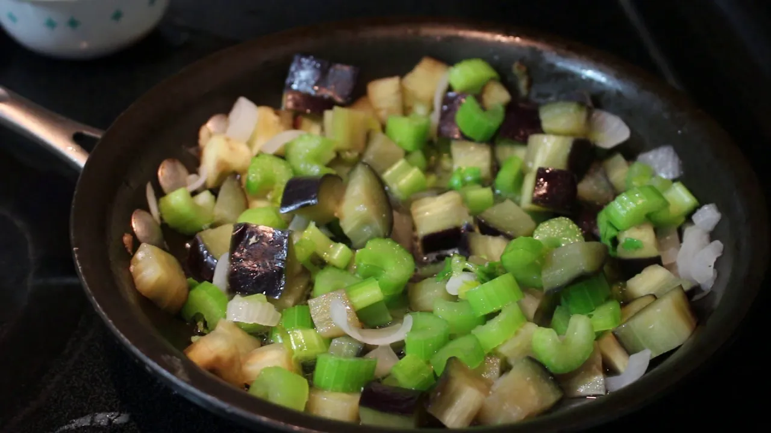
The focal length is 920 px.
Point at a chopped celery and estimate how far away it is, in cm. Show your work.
Pixel: (343, 373)
Opposite edges: (313, 373), (374, 371)
Size in the image = sqrt((374 - 313)^2 + (373 - 371)^2) = 61 px
Physical size: about 2.2 cm
Distance from the camera = focal length * physical size / size in the image = 920 * 2.2 / 61 = 33.2 cm
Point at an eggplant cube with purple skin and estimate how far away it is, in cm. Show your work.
Pixel: (258, 260)
Opposite edges: (258, 225), (258, 293)
Size in the image = 293 - 225 = 68 px
Physical size: about 2.7 cm
Distance from the camera = focal length * physical size / size in the image = 920 * 2.7 / 68 = 36.5 cm
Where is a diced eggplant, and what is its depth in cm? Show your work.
Pixel: (658, 325)
Opposite edges: (622, 345), (690, 307)
Size in the image = sqrt((690 - 622)^2 + (345 - 307)^2) = 78 px
Physical size: about 2.9 cm
Distance from the camera = focal length * physical size / size in the image = 920 * 2.9 / 78 = 34.2 cm
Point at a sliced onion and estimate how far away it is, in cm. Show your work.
Pixel: (368, 333)
Opposite edges: (329, 315), (405, 336)
Size in the image = sqrt((405 - 329)^2 + (336 - 315)^2) = 79 px
Physical size: about 3.1 cm
Distance from the camera = focal length * physical size / size in the image = 920 * 3.1 / 79 = 36.1 cm
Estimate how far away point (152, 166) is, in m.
0.405
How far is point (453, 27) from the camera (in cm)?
46.6
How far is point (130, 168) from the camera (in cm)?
39.0
